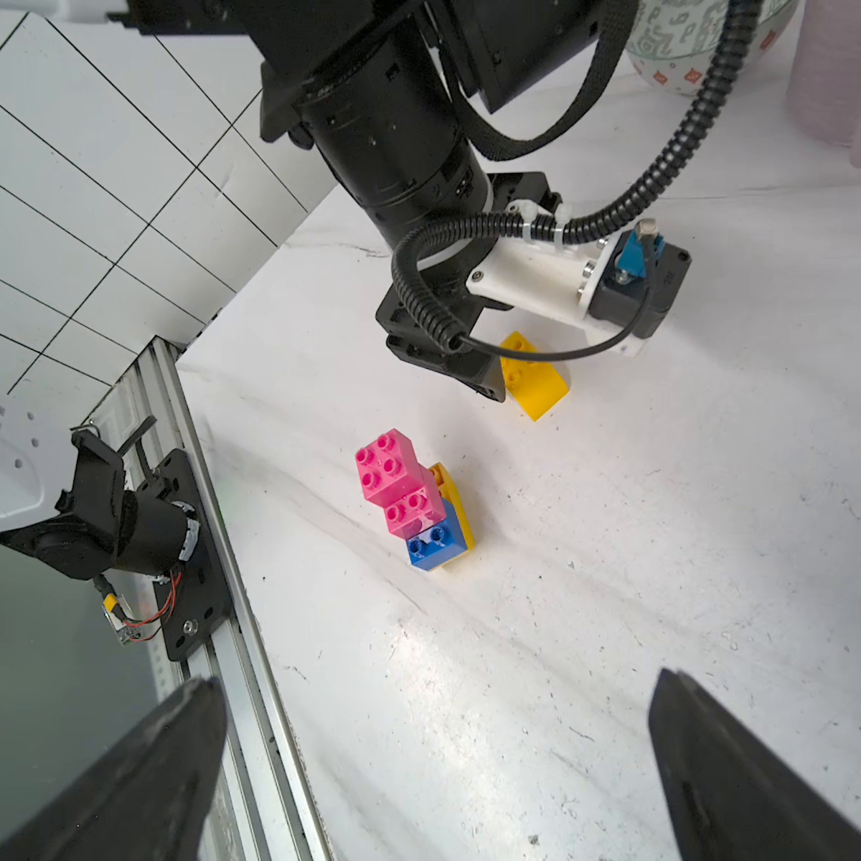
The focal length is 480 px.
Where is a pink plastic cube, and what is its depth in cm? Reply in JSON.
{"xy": [416, 512], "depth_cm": 28.7}
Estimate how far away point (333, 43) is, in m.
0.170
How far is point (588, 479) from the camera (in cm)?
30.4
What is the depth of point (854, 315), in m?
0.268
